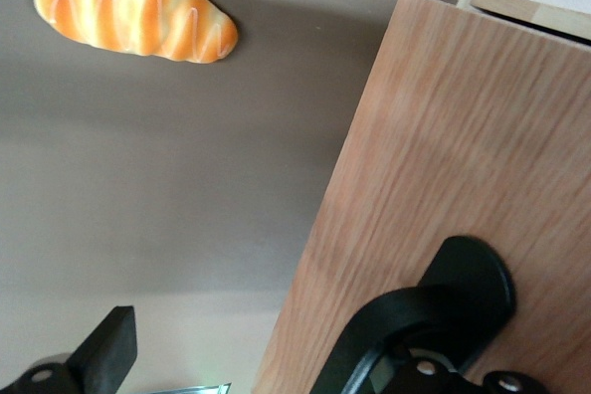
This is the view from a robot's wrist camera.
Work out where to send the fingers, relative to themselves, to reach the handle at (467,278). 7.3 cm right, then 2.4 cm up, then 3.8 cm back
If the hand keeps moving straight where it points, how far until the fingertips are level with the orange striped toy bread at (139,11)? 11.7 cm
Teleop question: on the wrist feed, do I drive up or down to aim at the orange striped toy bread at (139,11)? Up
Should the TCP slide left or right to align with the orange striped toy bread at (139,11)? Left
